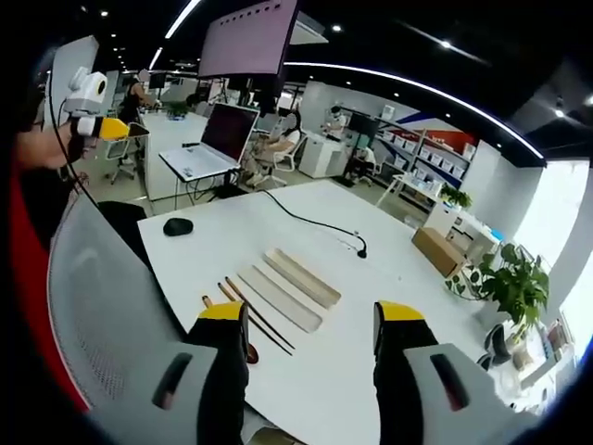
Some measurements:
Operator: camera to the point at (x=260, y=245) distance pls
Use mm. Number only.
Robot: 596
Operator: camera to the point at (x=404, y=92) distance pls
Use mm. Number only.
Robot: 4606
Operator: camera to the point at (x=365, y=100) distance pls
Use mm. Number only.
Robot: 5497
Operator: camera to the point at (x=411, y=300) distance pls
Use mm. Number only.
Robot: 556
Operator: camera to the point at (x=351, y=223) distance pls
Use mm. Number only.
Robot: 908
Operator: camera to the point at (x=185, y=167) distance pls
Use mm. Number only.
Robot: 658
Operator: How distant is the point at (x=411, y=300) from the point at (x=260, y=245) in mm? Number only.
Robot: 540
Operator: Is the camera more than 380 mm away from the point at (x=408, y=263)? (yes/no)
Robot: yes
